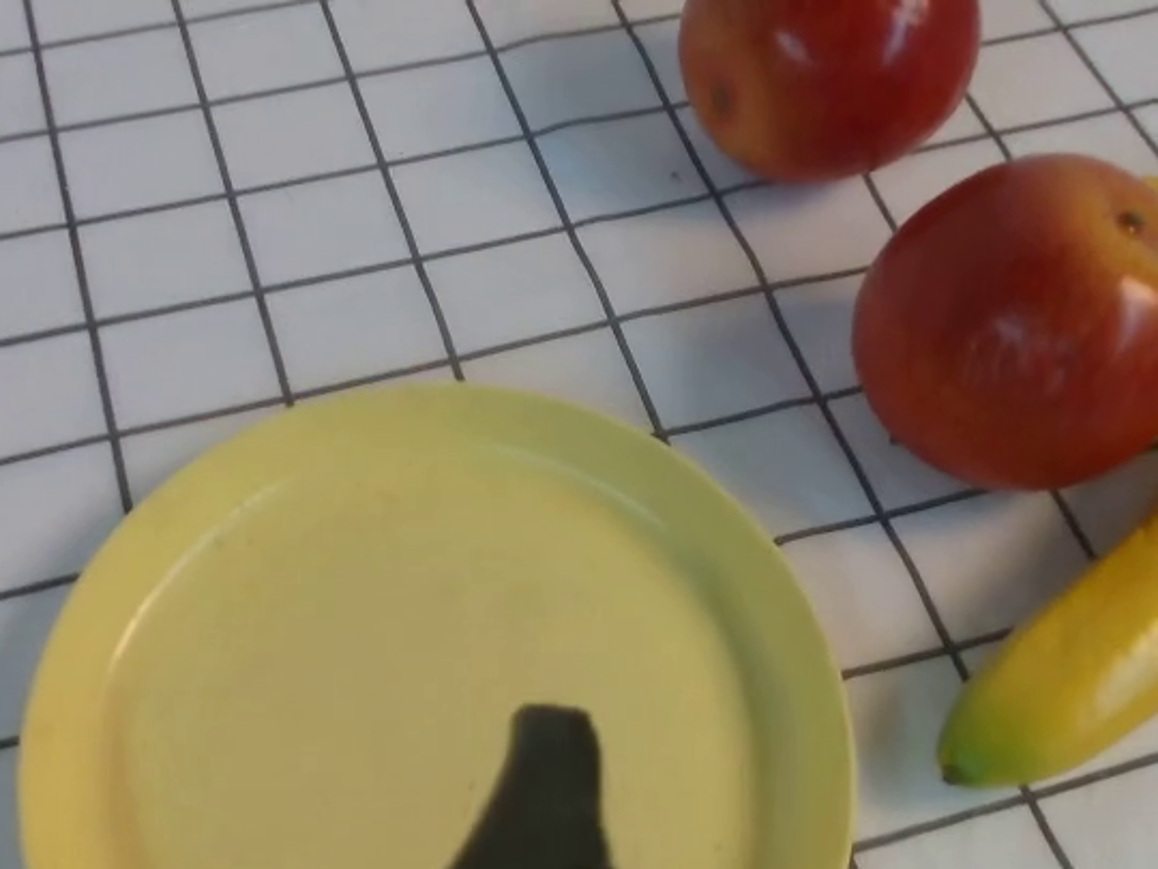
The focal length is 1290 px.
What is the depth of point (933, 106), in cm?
35.9
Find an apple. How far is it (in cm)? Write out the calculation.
Position in the image: (811, 91)
Opposite edges: (687, 91), (963, 91)
Span in the image = 963 − 687 = 276 px
Physical span ≈ 7.6 cm
Distance from the camera = focal length × physical span ÷ span in the image = 1290 × 7.6 ÷ 276 = 35.5 cm
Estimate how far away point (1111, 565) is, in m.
0.30
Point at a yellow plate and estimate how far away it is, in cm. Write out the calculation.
Position in the image: (292, 659)
Opposite edges: (31, 707), (843, 707)
Span in the image = 843 − 31 = 812 px
Physical span ≈ 18.5 cm
Distance from the camera = focal length × physical span ÷ span in the image = 1290 × 18.5 ÷ 812 = 29.4 cm
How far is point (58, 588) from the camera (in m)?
0.33
